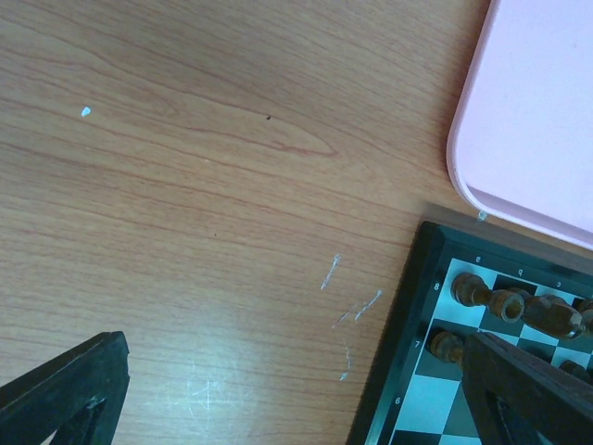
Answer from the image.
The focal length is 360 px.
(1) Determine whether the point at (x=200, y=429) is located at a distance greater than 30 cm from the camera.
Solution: No.
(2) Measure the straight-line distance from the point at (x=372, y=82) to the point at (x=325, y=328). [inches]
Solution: 5 in.
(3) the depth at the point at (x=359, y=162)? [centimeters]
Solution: 18 cm.
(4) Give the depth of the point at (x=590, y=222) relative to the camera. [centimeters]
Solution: 23 cm.
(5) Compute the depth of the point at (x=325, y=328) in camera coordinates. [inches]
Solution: 7 in.
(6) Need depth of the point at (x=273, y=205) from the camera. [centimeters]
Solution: 17 cm.
